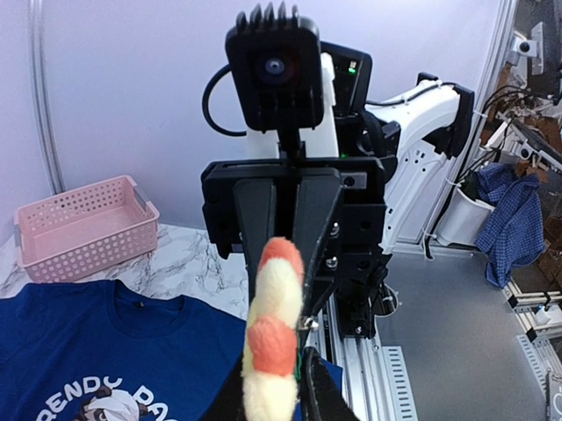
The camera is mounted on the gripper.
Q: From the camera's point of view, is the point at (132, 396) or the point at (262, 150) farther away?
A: the point at (132, 396)
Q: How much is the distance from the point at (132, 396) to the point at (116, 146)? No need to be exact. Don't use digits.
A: five hundred fifty-one millimetres
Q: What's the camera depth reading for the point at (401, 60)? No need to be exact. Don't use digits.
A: five hundred twenty millimetres
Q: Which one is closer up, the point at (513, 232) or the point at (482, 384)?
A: the point at (482, 384)
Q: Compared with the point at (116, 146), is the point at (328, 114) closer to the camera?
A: yep
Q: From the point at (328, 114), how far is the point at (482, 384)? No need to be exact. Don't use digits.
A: five hundred eighty-four millimetres
